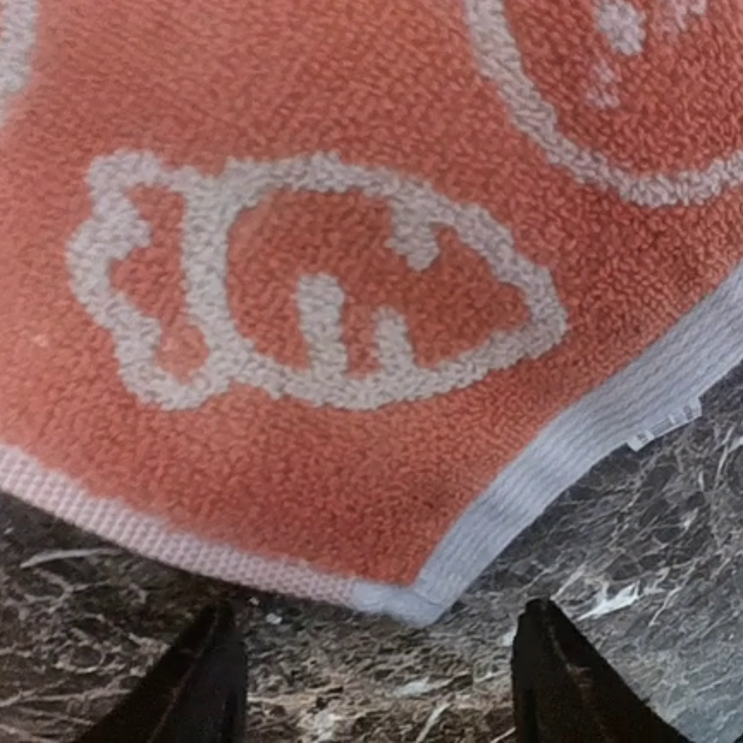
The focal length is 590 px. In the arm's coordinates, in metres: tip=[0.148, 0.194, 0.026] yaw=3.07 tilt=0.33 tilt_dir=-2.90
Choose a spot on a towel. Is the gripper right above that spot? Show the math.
Towel: at (281, 245)
Spot straight below the gripper: (371, 612)
Gap right in the picture ≈ -0.011 m
Gap up in the picture ≈ 0.066 m
Picture right, in the arm's axes = (cos(yaw), sin(yaw)) = (cos(3.07), sin(3.07)) = (-0.997, 0.072)
Picture up, in the arm's axes = (-sin(yaw), cos(yaw)) = (-0.072, -0.997)
Move = gap right × picture right + gap up × picture up = -0.011 × (-0.997, 0.072) + 0.066 × (-0.072, -0.997) = (0.006, -0.067) m
Target = tip + move = (0.148, 0.194) + (0.006, -0.067) = (0.154, 0.127) m
Distance to move = √(0.006² + (-0.067)²) = 0.067 m
Lined up (within 0.02 m)? 0.067 ≥ 0.02, so no
